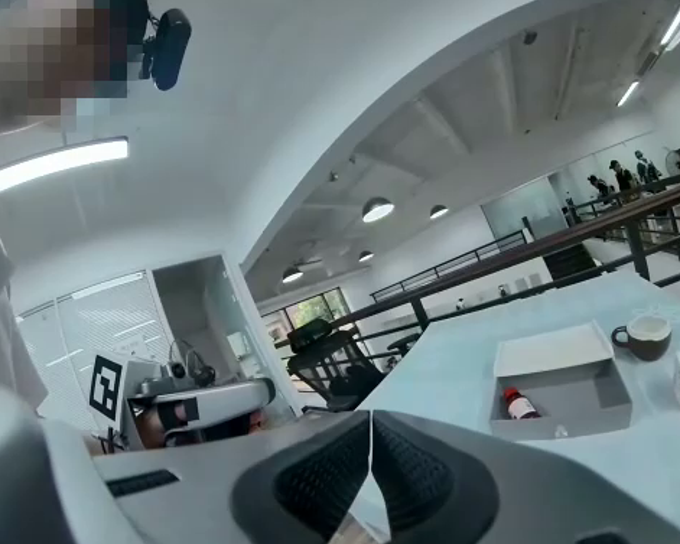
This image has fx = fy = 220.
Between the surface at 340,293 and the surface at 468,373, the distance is 6.38 meters.
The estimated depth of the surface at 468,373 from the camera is 0.53 meters.
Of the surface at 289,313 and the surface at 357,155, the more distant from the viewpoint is the surface at 289,313.
